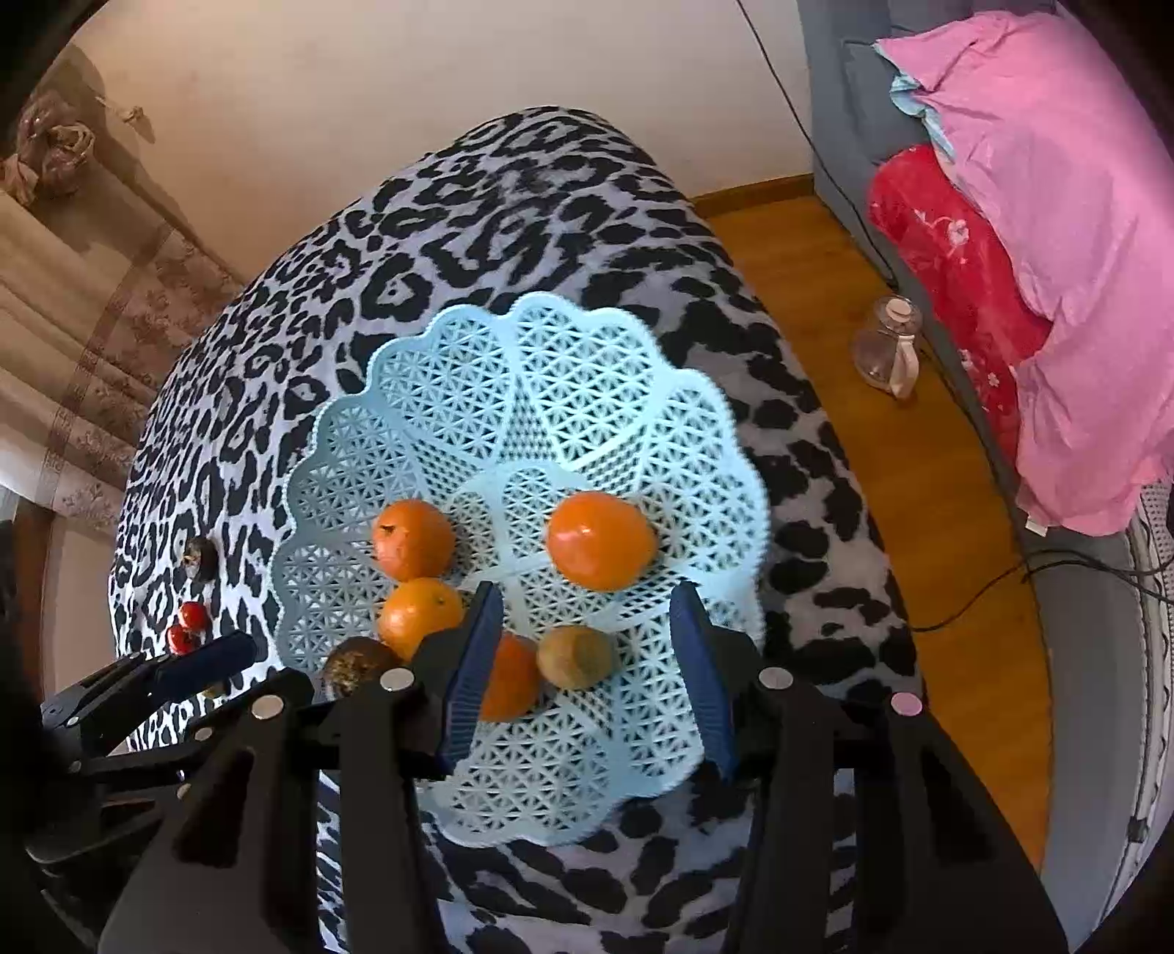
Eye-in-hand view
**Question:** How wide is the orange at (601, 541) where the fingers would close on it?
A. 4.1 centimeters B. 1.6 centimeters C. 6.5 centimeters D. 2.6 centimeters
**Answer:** A

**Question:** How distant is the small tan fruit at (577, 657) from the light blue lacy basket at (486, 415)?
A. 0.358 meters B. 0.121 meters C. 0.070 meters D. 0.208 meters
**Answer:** B

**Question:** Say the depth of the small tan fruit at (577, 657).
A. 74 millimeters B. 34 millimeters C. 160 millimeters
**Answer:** C

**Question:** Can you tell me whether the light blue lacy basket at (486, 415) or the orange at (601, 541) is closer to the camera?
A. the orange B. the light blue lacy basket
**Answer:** A

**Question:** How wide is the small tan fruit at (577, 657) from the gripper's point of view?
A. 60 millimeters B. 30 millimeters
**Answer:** B

